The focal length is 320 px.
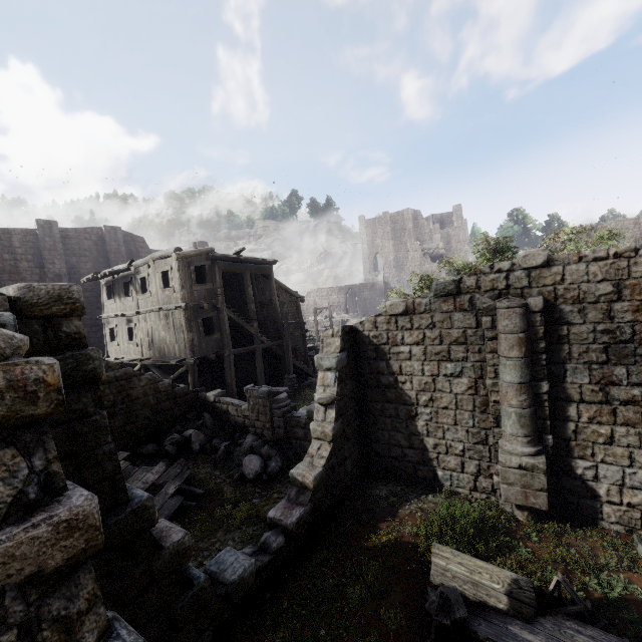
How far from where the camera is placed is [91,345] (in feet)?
86.7

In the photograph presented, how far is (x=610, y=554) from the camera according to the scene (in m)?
6.77

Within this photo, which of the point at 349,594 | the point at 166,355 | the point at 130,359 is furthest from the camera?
the point at 130,359

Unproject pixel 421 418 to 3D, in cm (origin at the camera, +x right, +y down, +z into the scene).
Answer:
(311, 302, 991)

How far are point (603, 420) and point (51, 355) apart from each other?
10.8 meters

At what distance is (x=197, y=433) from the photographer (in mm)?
13789

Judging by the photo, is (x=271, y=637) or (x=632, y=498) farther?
(x=632, y=498)

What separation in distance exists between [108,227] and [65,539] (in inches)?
1228

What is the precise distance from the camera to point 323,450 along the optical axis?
9.27 metres

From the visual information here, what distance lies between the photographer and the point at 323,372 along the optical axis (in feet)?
33.1

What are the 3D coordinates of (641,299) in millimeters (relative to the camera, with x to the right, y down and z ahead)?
(6923, -466, 6934)

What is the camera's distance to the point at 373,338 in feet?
34.4

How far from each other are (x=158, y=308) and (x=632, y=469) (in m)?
19.0

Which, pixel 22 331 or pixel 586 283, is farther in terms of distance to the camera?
pixel 586 283

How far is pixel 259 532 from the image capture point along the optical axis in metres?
8.68

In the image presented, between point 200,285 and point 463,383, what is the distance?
1388 centimetres

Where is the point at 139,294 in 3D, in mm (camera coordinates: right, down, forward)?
(-10559, -1550, 18719)

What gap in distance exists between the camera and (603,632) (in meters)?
4.87

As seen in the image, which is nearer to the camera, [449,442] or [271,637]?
[271,637]

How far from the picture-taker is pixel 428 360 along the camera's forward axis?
31.4 feet

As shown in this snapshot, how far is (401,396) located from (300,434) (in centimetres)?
471

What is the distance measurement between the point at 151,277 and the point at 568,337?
18.7m

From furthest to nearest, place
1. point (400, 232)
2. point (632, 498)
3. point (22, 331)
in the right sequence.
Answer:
point (400, 232) → point (632, 498) → point (22, 331)
